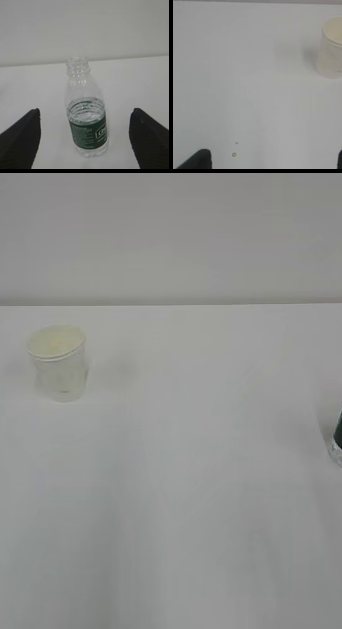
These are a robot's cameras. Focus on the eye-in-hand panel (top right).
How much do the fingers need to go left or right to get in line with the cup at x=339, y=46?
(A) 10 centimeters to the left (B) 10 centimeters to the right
(B) 10 centimeters to the right

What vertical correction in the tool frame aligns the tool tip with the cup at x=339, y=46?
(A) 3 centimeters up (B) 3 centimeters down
(A) 3 centimeters up

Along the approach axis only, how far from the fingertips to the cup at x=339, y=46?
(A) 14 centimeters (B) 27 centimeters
(B) 27 centimeters

